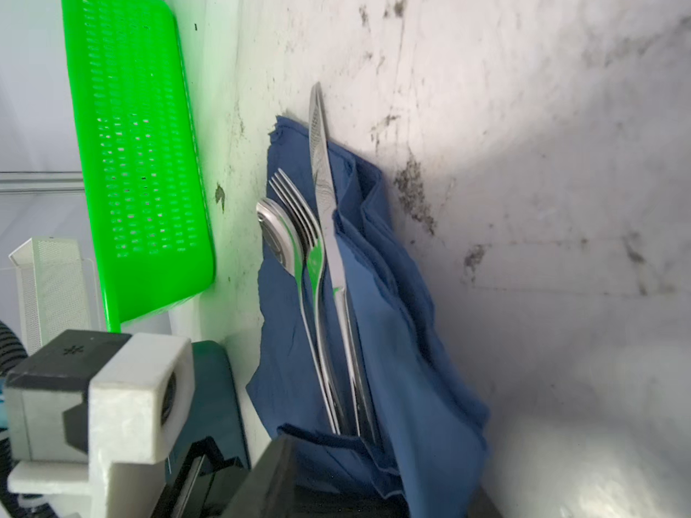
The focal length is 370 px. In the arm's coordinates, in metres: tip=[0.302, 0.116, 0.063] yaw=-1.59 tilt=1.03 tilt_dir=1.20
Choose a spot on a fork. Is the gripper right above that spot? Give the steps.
Fork: at (301, 215)
Spot straight below the gripper: (473, 395)
Error right in the picture ≈ -0.108 m
Error up in the picture ≈ 0.047 m
Picture right, in the arm's axes = (cos(yaw), sin(yaw)) = (cos(-1.59), sin(-1.59)) = (-0.019, -1.000)
Picture up, in the arm's axes = (-sin(yaw), cos(yaw)) = (1.000, -0.019)
Move = error right × picture right + error up × picture up = -0.108 × (-0.019, -1.000) + 0.047 × (1.000, -0.019) = (0.049, 0.107) m
New position = tip + move = (0.302, 0.116) + (0.049, 0.107) = (0.351, 0.223) m
Distance to move = √(0.049² + 0.107²) = 0.118 m
Lined up (within 0.02 m)? 0.118 ≥ 0.02, so no
